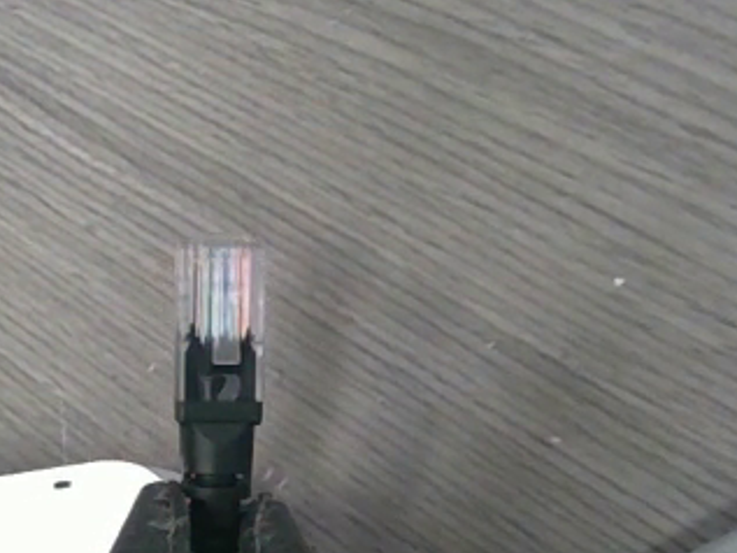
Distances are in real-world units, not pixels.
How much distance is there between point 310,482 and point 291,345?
23mm

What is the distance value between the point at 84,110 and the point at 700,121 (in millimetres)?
107

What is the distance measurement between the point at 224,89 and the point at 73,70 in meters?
0.032

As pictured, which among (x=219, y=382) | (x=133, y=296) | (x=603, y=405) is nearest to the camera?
(x=219, y=382)

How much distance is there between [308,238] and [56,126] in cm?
5.7

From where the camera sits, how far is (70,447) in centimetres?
17.6

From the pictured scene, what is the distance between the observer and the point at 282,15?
18.3 cm

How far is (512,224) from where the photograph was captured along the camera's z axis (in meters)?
0.165

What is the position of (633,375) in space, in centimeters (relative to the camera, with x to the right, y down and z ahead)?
(3.9, 1.5, 15.5)

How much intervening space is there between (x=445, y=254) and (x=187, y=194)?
0.048 m

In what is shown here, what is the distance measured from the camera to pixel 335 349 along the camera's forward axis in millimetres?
168

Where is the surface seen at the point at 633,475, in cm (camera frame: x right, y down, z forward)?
(3.9, 3.0, 15.2)

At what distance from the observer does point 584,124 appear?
0.544 feet

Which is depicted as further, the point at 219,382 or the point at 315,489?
the point at 315,489

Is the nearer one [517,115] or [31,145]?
[517,115]

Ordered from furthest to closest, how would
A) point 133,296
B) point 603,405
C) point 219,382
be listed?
point 133,296 > point 603,405 > point 219,382

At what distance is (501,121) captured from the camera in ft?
0.555

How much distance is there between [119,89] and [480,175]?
7.0cm

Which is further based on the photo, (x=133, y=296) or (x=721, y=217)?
(x=133, y=296)

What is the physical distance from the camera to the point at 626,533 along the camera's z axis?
15.1cm

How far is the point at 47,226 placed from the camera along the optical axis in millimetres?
186

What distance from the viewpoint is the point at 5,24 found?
199mm

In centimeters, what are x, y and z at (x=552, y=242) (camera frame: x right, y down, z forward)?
(2.8, -0.5, 16.3)
